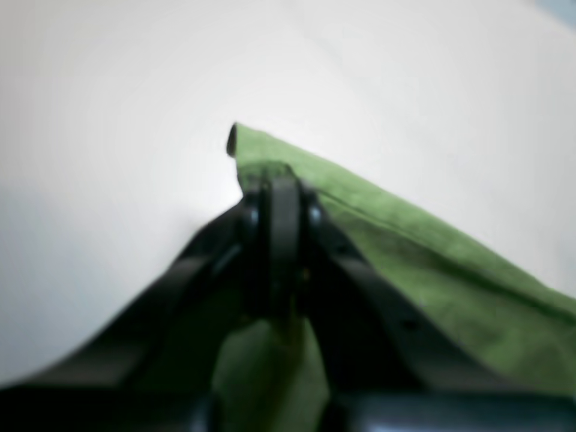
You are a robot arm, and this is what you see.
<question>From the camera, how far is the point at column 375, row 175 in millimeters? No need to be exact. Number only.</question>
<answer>244</answer>
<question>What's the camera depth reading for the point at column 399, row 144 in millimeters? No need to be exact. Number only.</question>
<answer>257</answer>
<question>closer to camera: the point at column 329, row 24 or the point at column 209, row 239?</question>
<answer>point at column 209, row 239</answer>
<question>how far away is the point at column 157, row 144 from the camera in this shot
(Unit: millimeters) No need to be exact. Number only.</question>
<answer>218</answer>
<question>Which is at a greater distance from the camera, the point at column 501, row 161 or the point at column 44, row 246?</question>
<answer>point at column 501, row 161</answer>
